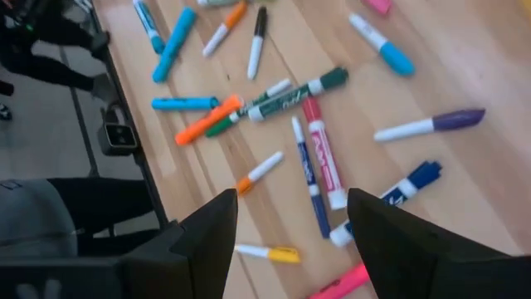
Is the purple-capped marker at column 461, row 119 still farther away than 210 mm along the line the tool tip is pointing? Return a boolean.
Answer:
False
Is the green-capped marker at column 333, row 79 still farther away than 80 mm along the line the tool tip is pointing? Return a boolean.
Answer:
True
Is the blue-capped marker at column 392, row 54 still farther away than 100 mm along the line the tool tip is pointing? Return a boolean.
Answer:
True
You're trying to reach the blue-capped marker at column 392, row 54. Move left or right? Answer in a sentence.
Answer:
Aligning the TCP with the blue-capped marker at column 392, row 54 requires a shift to the right.
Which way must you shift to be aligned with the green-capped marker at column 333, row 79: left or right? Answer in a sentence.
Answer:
With the gripper as reference, the green-capped marker at column 333, row 79 sits to the right.
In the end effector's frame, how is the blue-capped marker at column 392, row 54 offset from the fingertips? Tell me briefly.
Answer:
Shift 108 mm right, 53 mm up and 173 mm forward.
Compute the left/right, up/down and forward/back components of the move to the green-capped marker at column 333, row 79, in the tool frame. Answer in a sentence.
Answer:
The gripper should go 58 mm right, 28 mm up and 189 mm forward.
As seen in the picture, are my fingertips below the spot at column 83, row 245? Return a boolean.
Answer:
False.
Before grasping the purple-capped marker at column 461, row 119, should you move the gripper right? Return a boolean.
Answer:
True
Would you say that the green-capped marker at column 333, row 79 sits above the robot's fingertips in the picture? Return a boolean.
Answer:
True.
